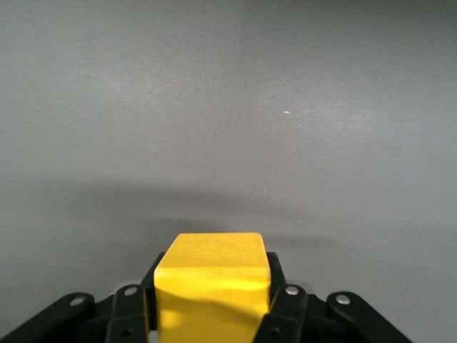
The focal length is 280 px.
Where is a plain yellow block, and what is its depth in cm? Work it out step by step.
Location: (213, 278)
Edges: (155, 287), (269, 287)
Size in pixels = 269 − 155 = 114 px
Physical size ≈ 4.7 cm
Distance from the camera = focal length × physical size ÷ size in pixels = 280 × 4.7 ÷ 114 = 11.5 cm
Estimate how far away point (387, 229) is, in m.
0.261
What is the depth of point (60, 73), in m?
0.259
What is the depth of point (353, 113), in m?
0.253
